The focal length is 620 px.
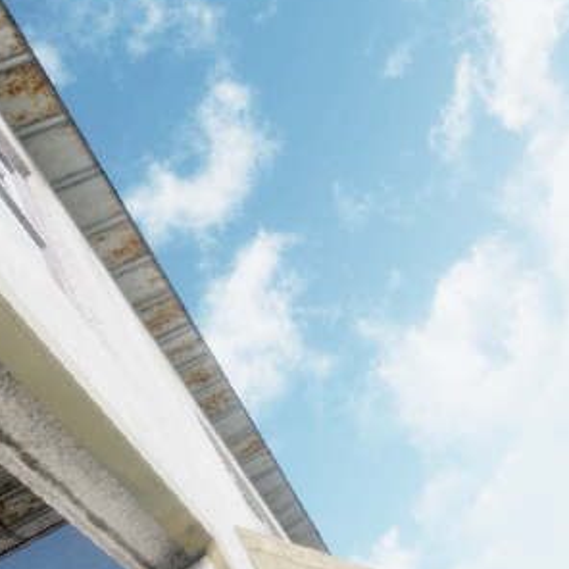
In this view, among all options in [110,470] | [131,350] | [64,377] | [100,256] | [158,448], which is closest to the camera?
[64,377]

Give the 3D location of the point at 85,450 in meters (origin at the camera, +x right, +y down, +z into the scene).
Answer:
(-0.46, 0.41, 1.63)

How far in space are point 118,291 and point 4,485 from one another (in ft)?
9.27

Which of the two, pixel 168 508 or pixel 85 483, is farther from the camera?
pixel 168 508

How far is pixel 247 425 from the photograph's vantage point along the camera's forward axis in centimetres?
778

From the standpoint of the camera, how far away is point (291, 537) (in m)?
9.54

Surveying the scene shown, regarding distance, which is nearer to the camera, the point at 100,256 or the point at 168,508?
the point at 168,508

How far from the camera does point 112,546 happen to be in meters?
1.85

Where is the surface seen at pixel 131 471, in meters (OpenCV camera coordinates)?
(-0.37, 0.48, 1.69)

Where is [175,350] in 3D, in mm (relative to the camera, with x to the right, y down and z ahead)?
(-1045, 692, 6743)

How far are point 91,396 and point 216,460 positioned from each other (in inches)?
131

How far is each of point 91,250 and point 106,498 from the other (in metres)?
3.83

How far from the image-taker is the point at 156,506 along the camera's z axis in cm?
180

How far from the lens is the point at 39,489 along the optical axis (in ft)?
5.33

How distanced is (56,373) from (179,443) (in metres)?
1.73

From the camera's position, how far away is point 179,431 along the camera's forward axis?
11.2ft

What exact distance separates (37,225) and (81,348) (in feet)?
5.59

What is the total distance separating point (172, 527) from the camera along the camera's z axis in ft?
6.14

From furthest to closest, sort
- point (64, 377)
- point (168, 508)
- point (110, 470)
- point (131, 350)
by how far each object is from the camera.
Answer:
point (131, 350), point (168, 508), point (110, 470), point (64, 377)

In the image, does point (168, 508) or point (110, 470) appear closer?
point (110, 470)

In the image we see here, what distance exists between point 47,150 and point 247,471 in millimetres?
4844

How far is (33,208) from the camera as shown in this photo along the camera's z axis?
3.82m

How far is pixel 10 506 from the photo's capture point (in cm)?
716
